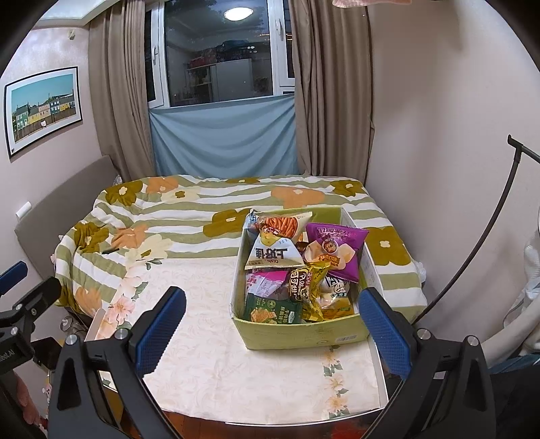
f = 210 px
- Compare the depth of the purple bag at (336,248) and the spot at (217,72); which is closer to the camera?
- The purple bag at (336,248).
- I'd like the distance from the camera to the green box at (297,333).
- ~29.4 cm.
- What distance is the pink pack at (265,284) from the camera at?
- ~35.3 cm.
